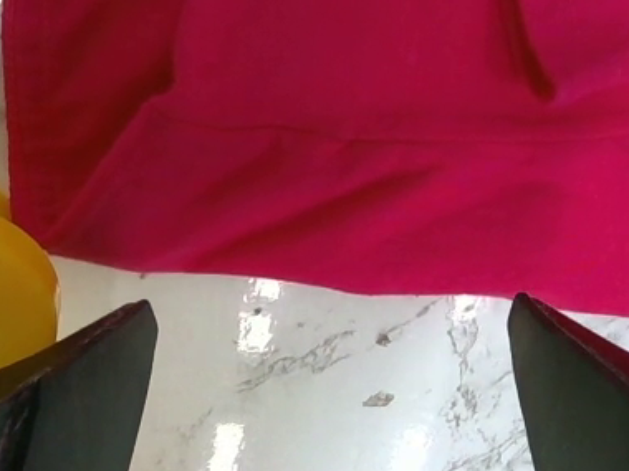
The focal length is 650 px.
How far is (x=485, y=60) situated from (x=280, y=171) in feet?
0.21

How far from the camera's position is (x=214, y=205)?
17.4 centimetres

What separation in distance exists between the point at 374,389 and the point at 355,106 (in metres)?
0.10

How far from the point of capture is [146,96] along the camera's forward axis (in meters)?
0.16

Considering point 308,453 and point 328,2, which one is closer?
point 328,2

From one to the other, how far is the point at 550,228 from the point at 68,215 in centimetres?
14.3

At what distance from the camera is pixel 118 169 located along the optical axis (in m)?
0.16

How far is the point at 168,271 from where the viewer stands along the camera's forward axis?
180 millimetres

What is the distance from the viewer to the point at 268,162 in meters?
0.17

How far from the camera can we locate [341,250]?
187 mm

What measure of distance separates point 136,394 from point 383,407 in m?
0.11

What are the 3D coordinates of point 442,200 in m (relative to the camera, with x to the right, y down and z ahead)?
(0.038, -0.010, 0.191)

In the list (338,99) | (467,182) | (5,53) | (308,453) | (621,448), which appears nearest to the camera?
(621,448)

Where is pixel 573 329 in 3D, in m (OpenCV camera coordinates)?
(0.049, 0.018, 0.122)

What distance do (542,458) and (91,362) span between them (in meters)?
0.09

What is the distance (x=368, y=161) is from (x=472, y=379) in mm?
99

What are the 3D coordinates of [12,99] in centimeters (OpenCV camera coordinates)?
(-7.1, -3.2, 15.4)

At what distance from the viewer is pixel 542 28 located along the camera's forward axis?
0.17 meters

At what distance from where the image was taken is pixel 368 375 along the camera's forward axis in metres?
0.22

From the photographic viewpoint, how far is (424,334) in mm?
218

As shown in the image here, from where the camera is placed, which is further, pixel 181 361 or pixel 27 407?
pixel 181 361

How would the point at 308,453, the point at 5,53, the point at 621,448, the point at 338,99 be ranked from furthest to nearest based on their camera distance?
the point at 308,453
the point at 338,99
the point at 5,53
the point at 621,448

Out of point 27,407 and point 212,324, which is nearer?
point 27,407
